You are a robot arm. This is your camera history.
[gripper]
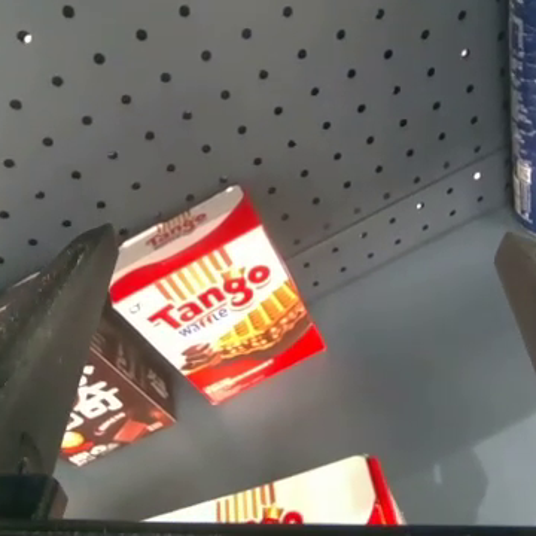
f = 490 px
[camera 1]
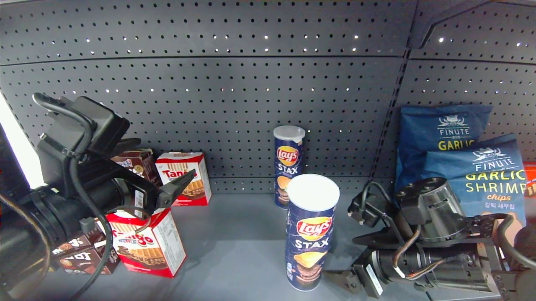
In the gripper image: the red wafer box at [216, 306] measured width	10 cm.
